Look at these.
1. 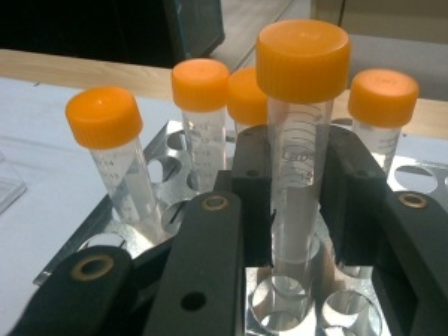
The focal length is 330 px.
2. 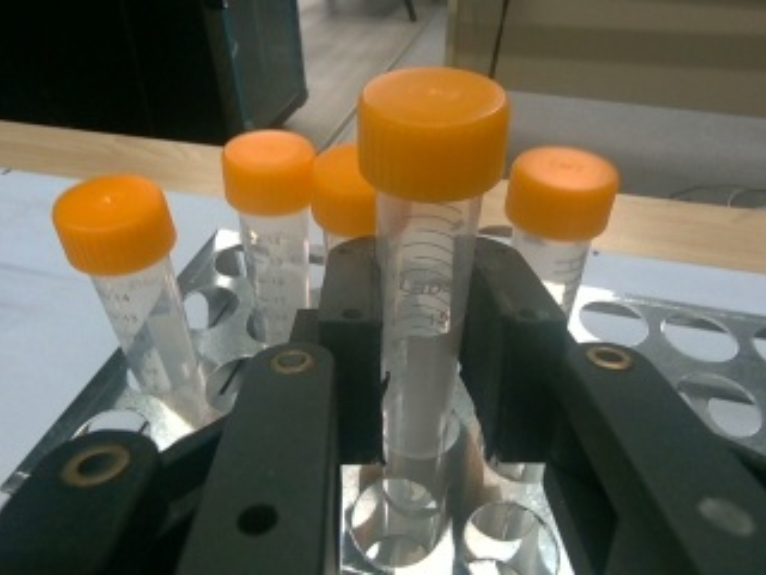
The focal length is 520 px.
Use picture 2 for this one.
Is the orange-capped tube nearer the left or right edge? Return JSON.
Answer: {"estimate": "right"}
